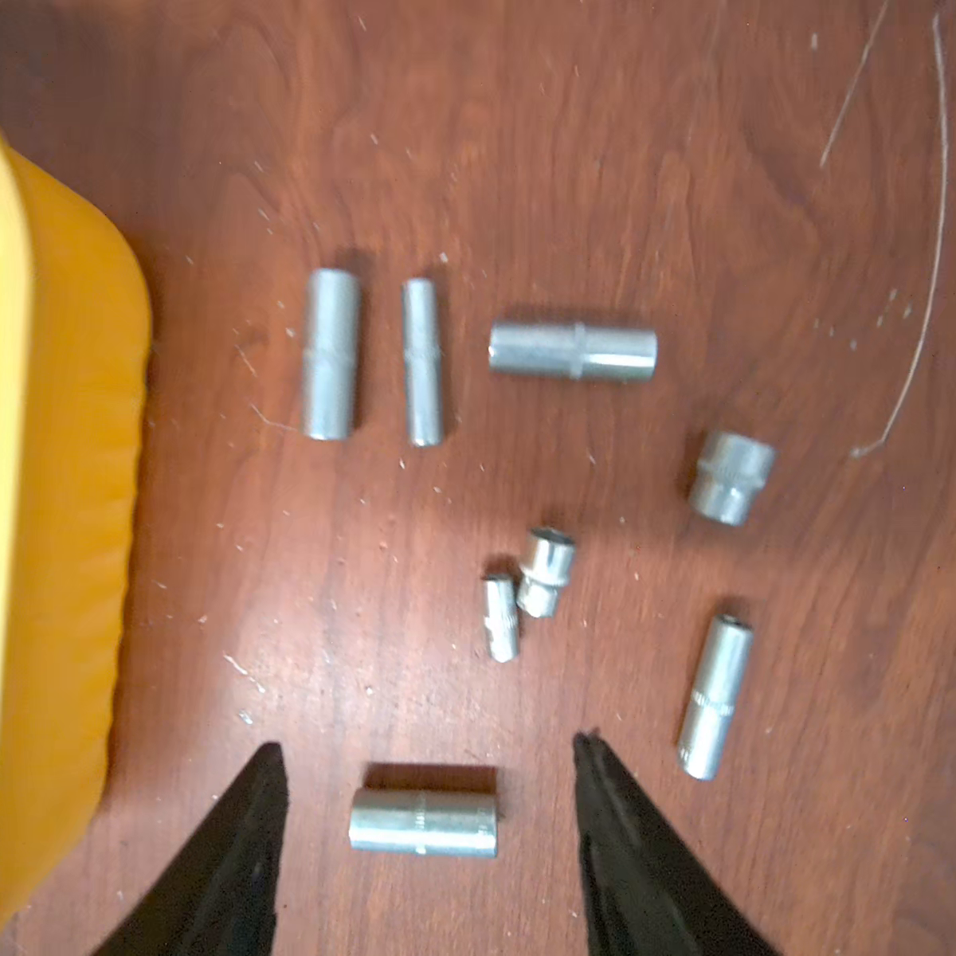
(1) The thicker socket at 424,821: nearer than 8 in to the end effector's fingertips? Reply YES or NO.
Solution: YES.
